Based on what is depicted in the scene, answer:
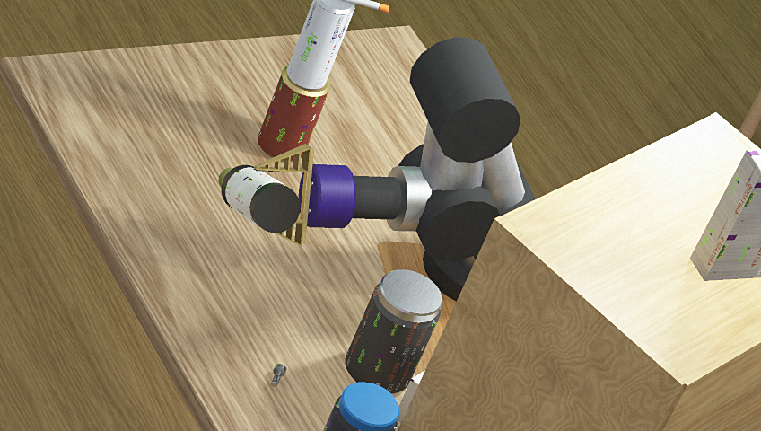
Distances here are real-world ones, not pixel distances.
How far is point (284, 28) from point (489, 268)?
2.579 m

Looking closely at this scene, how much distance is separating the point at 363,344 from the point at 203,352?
0.193 meters

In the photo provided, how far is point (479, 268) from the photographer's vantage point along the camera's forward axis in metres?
3.002

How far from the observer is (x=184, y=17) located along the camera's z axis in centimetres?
544.0

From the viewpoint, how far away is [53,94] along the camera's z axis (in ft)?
11.874

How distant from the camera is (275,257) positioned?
11.544ft

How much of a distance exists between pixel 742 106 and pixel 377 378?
102.45 inches

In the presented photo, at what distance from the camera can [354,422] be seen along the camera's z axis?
3138mm

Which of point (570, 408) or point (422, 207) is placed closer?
point (570, 408)

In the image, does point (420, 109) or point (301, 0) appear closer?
point (420, 109)

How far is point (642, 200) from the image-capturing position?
307.1cm

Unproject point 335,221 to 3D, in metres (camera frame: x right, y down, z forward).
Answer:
(-0.055, 0.007, 3.395)

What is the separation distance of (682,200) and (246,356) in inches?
23.53

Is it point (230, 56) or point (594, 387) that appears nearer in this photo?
point (594, 387)

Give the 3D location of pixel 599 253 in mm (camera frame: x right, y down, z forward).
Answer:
(234, 41, 2976)

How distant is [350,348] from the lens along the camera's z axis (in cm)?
339.2

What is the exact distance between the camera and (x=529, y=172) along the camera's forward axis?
5.417 m
